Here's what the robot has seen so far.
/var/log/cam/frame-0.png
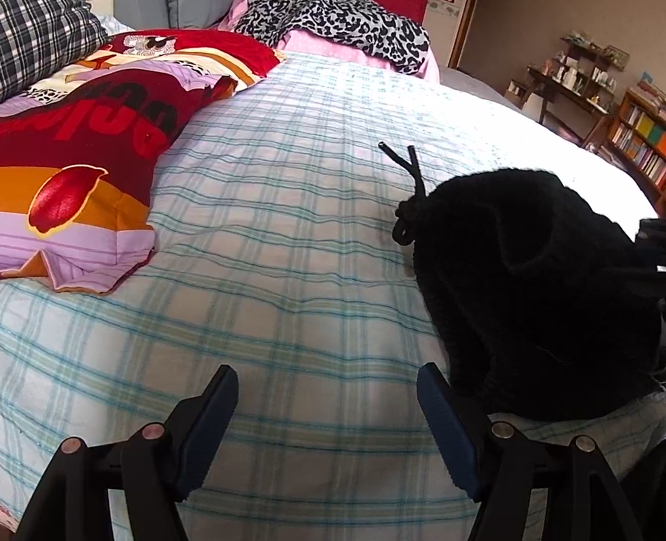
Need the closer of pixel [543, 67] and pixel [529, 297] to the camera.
pixel [529, 297]
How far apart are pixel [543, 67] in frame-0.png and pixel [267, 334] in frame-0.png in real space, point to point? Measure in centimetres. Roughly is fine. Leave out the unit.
388
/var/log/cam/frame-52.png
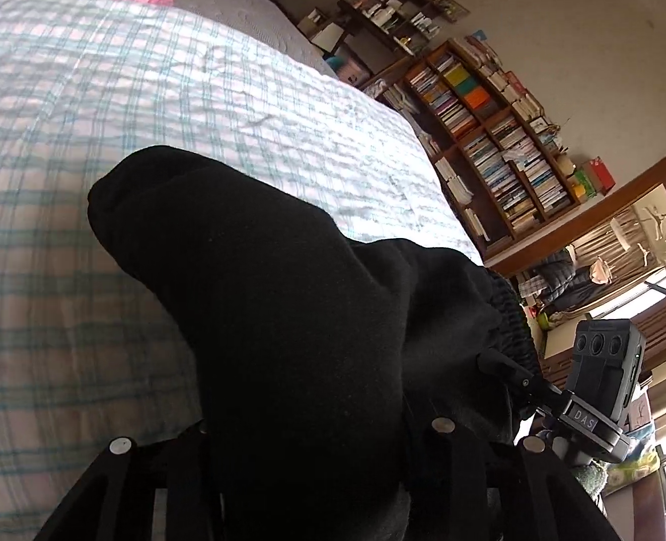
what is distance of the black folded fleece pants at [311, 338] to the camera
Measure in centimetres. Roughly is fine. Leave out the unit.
8
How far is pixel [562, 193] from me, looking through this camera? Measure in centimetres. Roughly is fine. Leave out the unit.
160
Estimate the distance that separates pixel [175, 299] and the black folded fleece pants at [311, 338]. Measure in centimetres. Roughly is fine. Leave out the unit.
5
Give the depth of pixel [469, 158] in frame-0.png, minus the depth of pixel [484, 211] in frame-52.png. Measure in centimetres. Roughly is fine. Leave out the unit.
-166
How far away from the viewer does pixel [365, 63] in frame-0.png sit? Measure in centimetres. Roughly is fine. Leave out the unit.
88
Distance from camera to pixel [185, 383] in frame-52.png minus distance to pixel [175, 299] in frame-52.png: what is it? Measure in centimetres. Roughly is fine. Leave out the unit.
8
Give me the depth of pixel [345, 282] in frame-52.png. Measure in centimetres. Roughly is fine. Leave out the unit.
10
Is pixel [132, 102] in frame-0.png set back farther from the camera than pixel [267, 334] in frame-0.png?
yes
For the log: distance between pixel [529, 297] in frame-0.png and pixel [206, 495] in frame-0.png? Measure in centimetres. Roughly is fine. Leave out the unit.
16
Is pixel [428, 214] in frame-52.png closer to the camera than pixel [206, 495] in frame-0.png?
no
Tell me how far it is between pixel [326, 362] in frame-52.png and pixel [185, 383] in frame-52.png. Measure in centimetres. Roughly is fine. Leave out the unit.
14
